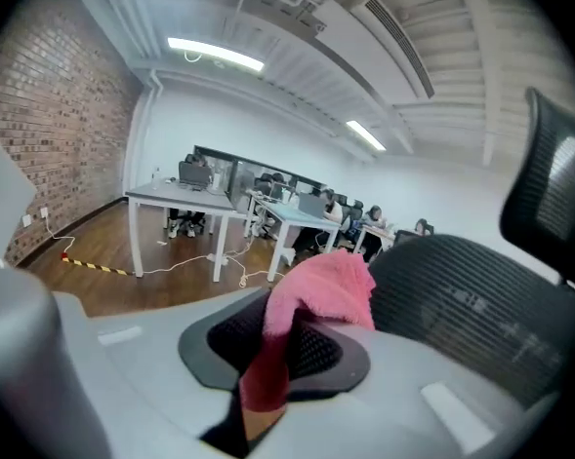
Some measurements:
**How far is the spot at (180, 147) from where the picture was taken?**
Around 7.1 feet

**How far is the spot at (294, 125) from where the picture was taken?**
Around 9.7 feet

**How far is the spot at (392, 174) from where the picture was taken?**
Around 10.1 feet

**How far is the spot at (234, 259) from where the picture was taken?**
Around 5.6 feet

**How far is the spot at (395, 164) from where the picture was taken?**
Around 9.9 feet

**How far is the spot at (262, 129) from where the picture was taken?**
Around 8.9 feet

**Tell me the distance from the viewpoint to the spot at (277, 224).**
Around 8.9 feet

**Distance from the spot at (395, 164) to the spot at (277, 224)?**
Around 10.7 feet

